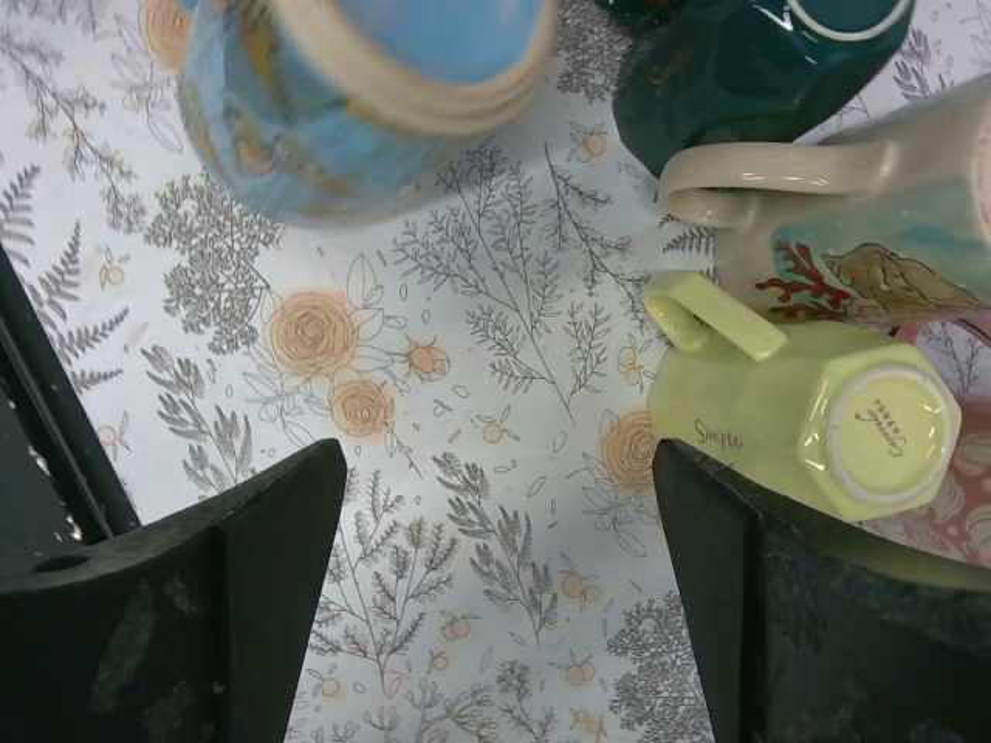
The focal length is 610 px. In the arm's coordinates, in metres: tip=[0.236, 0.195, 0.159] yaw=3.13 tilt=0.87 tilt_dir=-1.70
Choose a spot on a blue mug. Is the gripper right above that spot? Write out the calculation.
Blue mug: at (318, 104)
Where the gripper would land: (457, 416)
Offset right in the picture: about -0.040 m
Offset up in the picture: about 0.084 m
Picture right, in the arm's axes = (cos(yaw), sin(yaw)) = (cos(3.13), sin(3.13)) = (-1.000, 0.012)
Picture up, in the arm's axes = (-sin(yaw), cos(yaw)) = (-0.012, -1.000)
Move = offset right * picture right + offset up * picture up = -0.040 * (-1.000, 0.012) + 0.084 * (-0.012, -1.000) = (0.039, -0.084) m
Goal = tip + move = (0.236, 0.195) + (0.039, -0.084) = (0.275, 0.111) m
Length of the move = sqrt(0.039^2 + (-0.084)^2) = 0.093 m
Lined up (within 0.02 m)? 0.093 >= 0.02, so no
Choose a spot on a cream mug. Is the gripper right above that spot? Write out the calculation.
Cream mug: at (861, 225)
Where the gripper would land: (457, 416)
Offset right in the picture: about 0.136 m
Offset up in the picture: about 0.072 m
Picture right, in the arm's axes = (cos(yaw), sin(yaw)) = (cos(3.13), sin(3.13)) = (-1.000, 0.012)
Picture up, in the arm's axes = (-sin(yaw), cos(yaw)) = (-0.012, -1.000)
Move = offset right * picture right + offset up * picture up = 0.136 * (-1.000, 0.012) + 0.072 * (-0.012, -1.000) = (-0.137, -0.070) m
Goal = tip + move = (0.236, 0.195) + (-0.137, -0.070) = (0.099, 0.125) m
Length of the move = sqrt((-0.137)^2 + (-0.070)^2) = 0.154 m
Lined up (within 0.02 m)? 0.154 >= 0.02, so no
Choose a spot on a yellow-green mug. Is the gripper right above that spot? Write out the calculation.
Yellow-green mug: at (827, 410)
Where the gripper would land: (457, 416)
Offset right in the picture: about 0.115 m
Offset up in the picture: about 0.007 m
Picture right, in the arm's axes = (cos(yaw), sin(yaw)) = (cos(3.13), sin(3.13)) = (-1.000, 0.012)
Picture up, in the arm's axes = (-sin(yaw), cos(yaw)) = (-0.012, -1.000)
Move = offset right * picture right + offset up * picture up = 0.115 * (-1.000, 0.012) + 0.007 * (-0.012, -1.000) = (-0.115, -0.006) m
Goal = tip + move = (0.236, 0.195) + (-0.115, -0.006) = (0.121, 0.189) m
Length of the move = sqrt((-0.115)^2 + (-0.006)^2) = 0.115 m
Lined up (within 0.02 m)? 0.115 >= 0.02, so no
